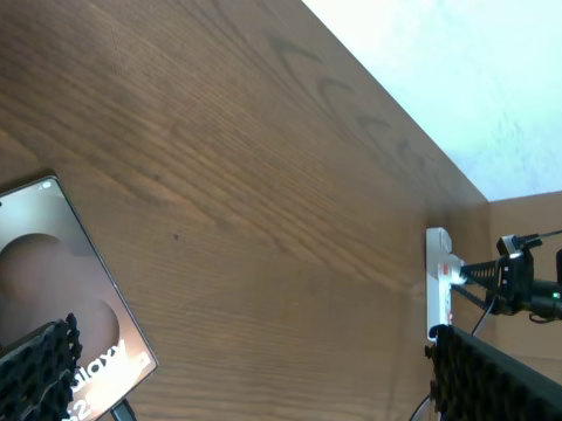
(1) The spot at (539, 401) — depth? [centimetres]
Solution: Roughly 6 cm
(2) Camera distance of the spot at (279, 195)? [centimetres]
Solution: Roughly 44 cm
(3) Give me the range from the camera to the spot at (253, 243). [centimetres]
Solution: Roughly 39 cm
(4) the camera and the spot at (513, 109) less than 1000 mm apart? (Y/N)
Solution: Y
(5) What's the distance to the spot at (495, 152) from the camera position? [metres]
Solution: Roughly 0.87 m
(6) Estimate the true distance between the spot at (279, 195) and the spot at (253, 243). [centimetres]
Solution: Roughly 7 cm
